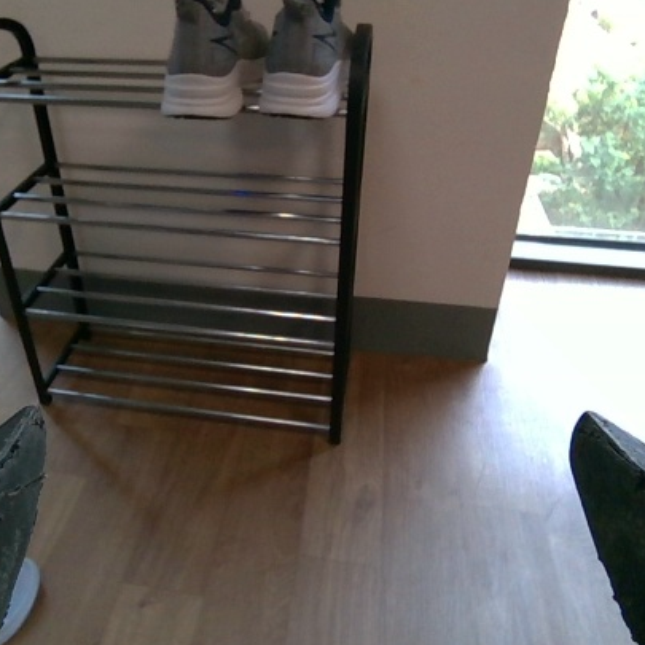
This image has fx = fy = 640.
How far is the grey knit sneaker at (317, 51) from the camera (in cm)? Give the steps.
Actual size ~ 8.5 cm
Endpoints: (270, 45), (349, 56)
Size in pixels = sqrt((349 - 270)**2 + (56 - 45)**2) = 80 px
Distance from the camera = focal length * actual size / size in pixels = 640 * 8.5 / 80 = 68.0 cm
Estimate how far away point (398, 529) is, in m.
0.813
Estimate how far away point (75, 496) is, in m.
0.857
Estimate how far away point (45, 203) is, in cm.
102.4
